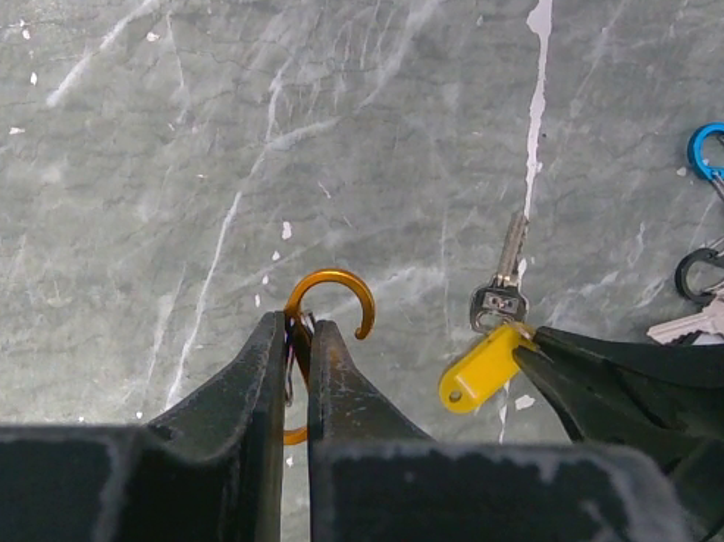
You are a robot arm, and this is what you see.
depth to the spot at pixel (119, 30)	8 in
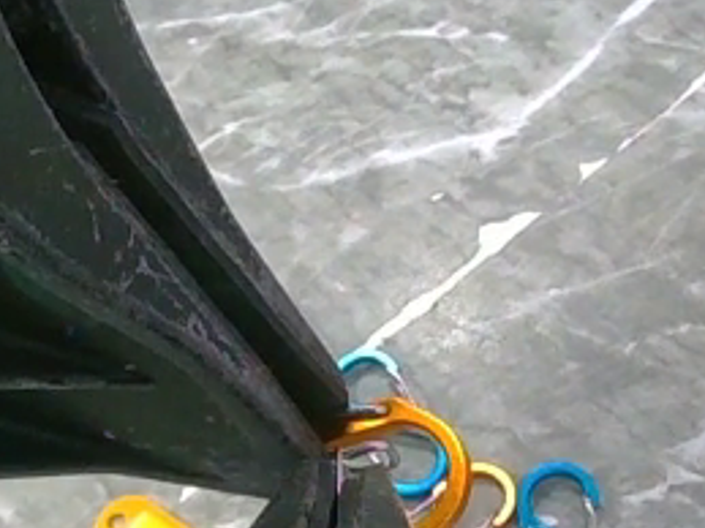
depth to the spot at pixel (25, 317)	5 in
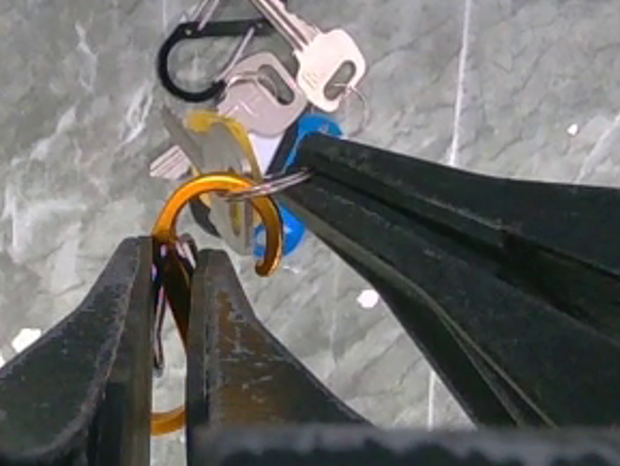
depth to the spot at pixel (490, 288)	5 in
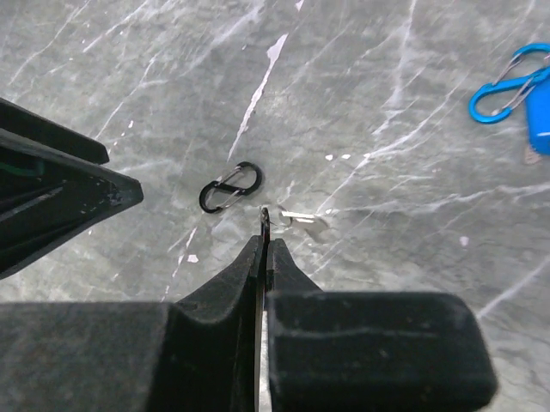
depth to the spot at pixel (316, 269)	8 in
